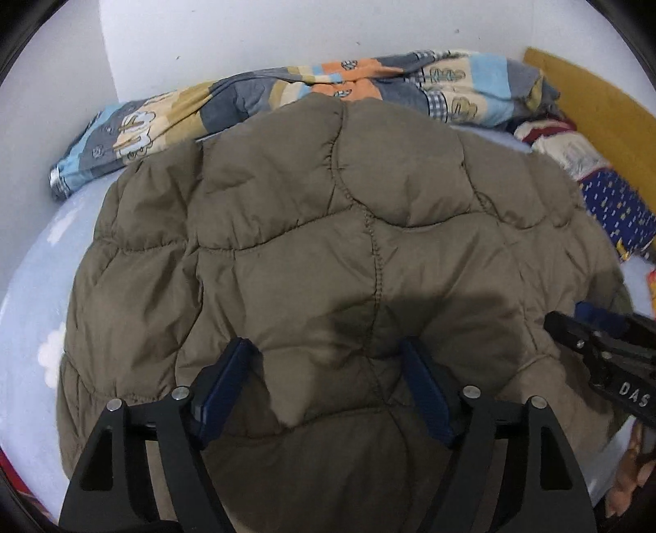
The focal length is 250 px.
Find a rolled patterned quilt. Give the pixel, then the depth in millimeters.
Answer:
(287, 90), 459 millimeters

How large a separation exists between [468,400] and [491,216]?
4.48 inches

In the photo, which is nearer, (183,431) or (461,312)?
(183,431)

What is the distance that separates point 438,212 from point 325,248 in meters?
0.064

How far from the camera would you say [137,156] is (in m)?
0.477

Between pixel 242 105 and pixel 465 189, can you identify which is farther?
pixel 242 105

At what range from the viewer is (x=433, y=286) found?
109 millimetres

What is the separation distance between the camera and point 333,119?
0.129 m

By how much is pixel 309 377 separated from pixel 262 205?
87 millimetres

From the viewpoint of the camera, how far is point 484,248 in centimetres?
11.3

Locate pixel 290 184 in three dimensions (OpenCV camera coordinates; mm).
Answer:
(-19, -47, 126)

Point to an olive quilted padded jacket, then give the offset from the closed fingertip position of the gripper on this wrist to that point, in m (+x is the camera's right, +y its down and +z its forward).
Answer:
[328,230], offset (0.001, -0.056, -0.009)

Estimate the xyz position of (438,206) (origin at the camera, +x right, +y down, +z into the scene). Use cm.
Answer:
(5.9, -3.7, 12.3)

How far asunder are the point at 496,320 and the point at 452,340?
0.025 m

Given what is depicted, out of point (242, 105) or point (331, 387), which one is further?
point (242, 105)

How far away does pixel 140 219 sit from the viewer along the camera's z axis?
0.415 ft

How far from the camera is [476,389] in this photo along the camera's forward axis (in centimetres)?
6.7

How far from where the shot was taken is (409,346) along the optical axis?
98mm

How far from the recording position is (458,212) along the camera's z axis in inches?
5.00
